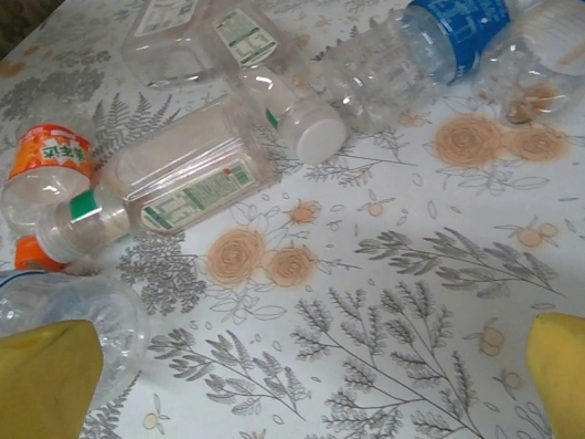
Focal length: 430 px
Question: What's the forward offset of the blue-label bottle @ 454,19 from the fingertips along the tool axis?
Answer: Roughly 21.9 cm.

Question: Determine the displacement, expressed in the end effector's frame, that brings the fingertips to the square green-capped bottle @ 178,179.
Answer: Left by 8.2 cm, down by 4.8 cm, forward by 17.8 cm.

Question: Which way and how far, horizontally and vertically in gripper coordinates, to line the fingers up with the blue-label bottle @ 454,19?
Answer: Right by 9.4 cm, up by 4.5 cm.

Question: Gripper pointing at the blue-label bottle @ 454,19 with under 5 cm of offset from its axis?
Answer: No.

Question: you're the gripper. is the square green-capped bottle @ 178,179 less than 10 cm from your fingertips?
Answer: No.

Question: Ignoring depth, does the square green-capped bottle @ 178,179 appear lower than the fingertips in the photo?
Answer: No.

